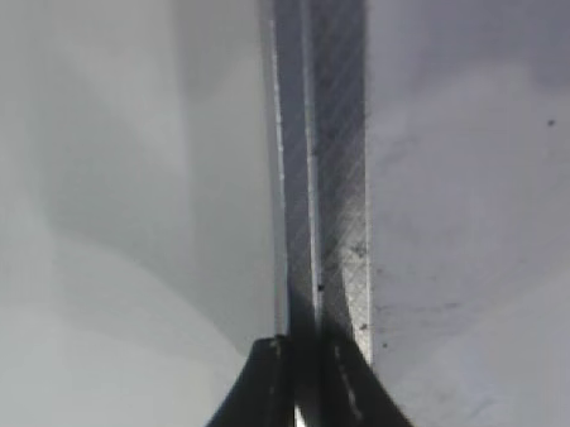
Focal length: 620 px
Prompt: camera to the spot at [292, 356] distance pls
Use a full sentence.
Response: The range from the camera to the spot at [292, 356] is 0.125 m.

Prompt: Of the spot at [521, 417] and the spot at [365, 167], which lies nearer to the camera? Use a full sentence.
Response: The nearer to the camera, of the spot at [521, 417] and the spot at [365, 167], is the spot at [365, 167].

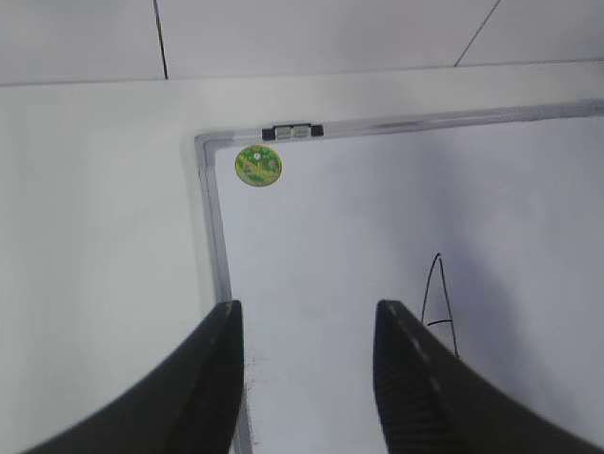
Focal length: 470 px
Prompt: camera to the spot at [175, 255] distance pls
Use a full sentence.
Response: The range from the camera to the spot at [175, 255] is 0.486 m.

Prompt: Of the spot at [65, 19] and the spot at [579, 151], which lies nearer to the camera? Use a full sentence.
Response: The nearer to the camera, of the spot at [65, 19] and the spot at [579, 151], is the spot at [65, 19].

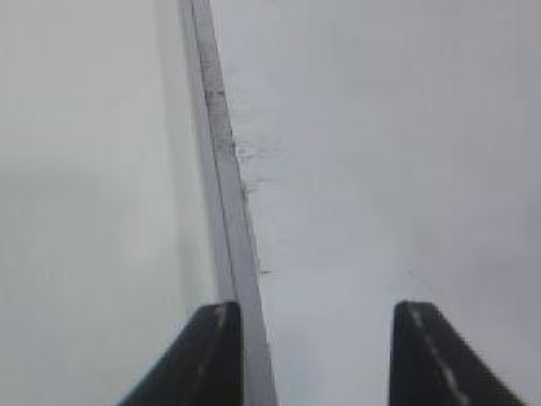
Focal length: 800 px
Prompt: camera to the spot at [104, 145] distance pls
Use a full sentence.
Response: The range from the camera to the spot at [104, 145] is 0.411 m.

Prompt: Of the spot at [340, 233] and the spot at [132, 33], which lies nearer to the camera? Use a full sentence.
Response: The nearer to the camera, of the spot at [340, 233] and the spot at [132, 33], is the spot at [340, 233].

